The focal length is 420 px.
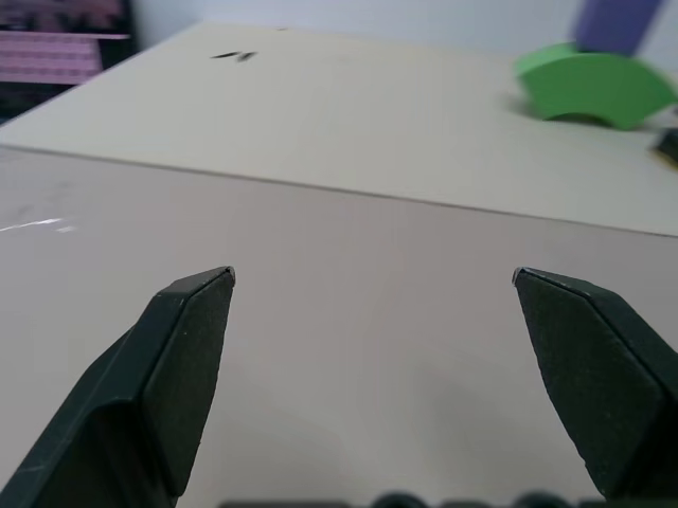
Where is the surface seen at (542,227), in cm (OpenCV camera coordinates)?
(12.2, -1.7, 24.8)

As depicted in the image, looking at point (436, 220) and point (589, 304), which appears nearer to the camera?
point (589, 304)

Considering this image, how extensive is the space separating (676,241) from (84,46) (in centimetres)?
78.1

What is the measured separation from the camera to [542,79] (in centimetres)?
36.6

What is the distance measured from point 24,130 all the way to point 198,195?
0.17 metres

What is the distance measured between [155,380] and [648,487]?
7.5cm

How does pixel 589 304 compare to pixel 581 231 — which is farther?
pixel 581 231

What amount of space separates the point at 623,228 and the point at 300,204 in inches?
7.75

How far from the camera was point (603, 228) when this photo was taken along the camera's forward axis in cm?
25.2

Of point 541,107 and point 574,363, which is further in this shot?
point 541,107

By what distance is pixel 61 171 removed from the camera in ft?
0.87

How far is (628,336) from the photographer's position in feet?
0.22

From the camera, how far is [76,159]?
0.28m

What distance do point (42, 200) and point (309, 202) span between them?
15.4 cm

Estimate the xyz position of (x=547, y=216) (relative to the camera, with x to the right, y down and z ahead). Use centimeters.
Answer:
(13.0, -2.4, 25.8)

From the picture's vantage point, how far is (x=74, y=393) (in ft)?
0.20

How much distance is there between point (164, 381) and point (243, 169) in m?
0.23

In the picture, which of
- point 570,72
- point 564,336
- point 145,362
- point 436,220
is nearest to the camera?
point 145,362

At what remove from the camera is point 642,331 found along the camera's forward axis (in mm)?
68

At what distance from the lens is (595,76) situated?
357 mm

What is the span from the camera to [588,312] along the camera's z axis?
7.4 centimetres

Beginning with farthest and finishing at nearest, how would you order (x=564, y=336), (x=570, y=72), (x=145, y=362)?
(x=570, y=72) → (x=564, y=336) → (x=145, y=362)

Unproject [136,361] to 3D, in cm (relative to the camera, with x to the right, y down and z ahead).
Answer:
(-3.0, 1.6, 6.2)
